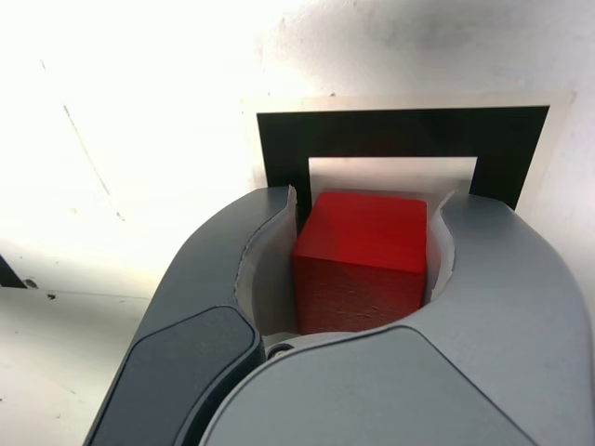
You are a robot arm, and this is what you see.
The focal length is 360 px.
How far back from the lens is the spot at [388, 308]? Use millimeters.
about 116 mm

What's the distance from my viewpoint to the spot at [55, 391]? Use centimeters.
about 32.6 cm

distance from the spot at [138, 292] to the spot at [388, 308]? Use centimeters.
about 15.5 cm

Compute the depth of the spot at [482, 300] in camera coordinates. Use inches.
about 2.6 in

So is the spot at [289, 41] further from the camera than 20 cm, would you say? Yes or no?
no

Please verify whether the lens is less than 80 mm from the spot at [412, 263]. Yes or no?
no

